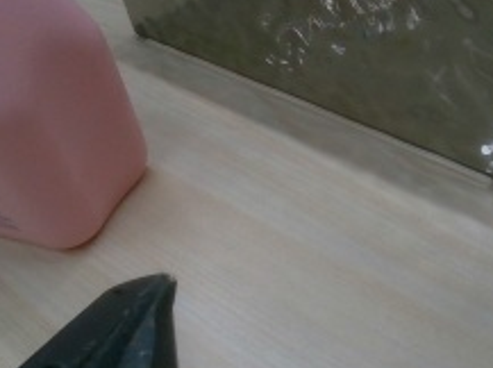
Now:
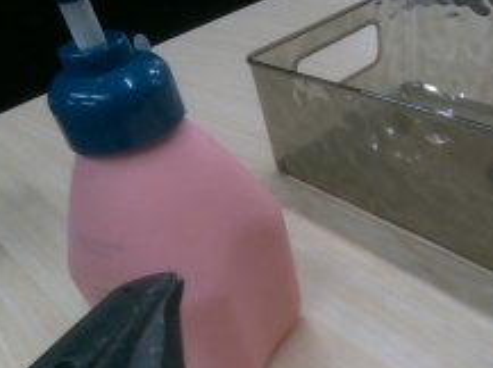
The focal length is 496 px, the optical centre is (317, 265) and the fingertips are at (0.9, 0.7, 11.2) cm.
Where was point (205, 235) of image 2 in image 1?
out of view
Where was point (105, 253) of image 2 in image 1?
out of view
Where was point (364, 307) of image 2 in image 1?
[217, 158]
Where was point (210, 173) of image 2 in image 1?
out of view
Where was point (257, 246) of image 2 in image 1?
[70, 66]
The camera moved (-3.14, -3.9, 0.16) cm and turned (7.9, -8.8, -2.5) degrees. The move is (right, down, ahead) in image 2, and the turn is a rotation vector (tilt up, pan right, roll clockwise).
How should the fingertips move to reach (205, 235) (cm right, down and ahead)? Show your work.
Same point in image 1: out of view, so can't triangulate
Estimated depth ≈ 16.2 cm
Right of the camera = (x − centre x) × depth ÷ focal length = (205 − 317) × 16.2 ÷ 496 = -3.7 cm
Down from the camera = (y − centre y) × depth ÷ focal length = (235 − 265) × 16.2 ÷ 496 = -1.0 cm
From the fingertips = (right, down, depth) − fingertips = (-3.7, -1.0, 16.2) − (0.9, 0.7, 11.2) = (-4.6, -1.7, 5.0) cm
Between the fingers? no
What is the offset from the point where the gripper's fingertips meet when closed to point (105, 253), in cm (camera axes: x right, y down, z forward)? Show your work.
Same point in image 1: out of view, so can't triangulate
Estimated depth ≈ 16.0 cm
Right of the camera = (x − centre x) × depth ÷ focal length = (105 − 317) × 16.0 ÷ 496 = -6.8 cm
Down from the camera = (y − centre y) × depth ÷ focal length = (253 − 265) × 16.0 ÷ 496 = -0.4 cm
From the fingertips = (right, down, depth) − fingertips = (-6.8, -0.4, 16.0) − (0.9, 0.7, 11.2) = (-7.7, -1.1, 4.8) cm
Between the fingers? no
